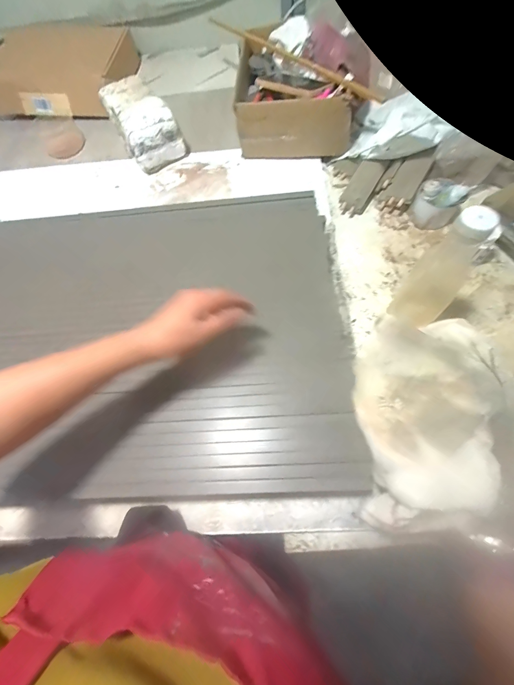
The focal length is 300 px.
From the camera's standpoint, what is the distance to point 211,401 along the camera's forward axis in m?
0.42

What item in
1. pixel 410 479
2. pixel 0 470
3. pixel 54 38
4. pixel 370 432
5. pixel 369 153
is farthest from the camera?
pixel 54 38

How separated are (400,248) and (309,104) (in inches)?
13.96

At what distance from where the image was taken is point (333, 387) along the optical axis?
410mm

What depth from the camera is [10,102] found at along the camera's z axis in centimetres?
94.5

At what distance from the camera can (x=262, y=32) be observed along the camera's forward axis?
0.76 m

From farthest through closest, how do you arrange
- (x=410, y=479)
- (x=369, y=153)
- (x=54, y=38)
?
(x=54, y=38) > (x=369, y=153) > (x=410, y=479)

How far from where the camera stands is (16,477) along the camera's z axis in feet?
1.31

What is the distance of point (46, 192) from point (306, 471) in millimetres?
943

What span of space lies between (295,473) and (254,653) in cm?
20.6

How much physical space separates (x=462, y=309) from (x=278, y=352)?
37.5 cm

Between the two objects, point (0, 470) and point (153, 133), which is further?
point (153, 133)

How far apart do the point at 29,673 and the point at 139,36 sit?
1388 millimetres

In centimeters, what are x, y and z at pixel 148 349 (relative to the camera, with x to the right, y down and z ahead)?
(-11.5, 0.8, 31.4)

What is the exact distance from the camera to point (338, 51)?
24.48 inches

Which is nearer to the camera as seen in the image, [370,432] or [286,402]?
[370,432]

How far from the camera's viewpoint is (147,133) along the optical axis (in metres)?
0.66

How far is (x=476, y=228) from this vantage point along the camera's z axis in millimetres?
331

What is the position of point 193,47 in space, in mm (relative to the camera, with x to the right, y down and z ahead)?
(-216, -1000, 1000)

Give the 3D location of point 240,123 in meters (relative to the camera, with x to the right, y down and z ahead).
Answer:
(-0.037, -0.487, 0.658)

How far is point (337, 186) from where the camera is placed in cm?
69.9

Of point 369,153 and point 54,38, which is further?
point 54,38

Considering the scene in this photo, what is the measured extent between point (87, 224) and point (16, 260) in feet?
0.48
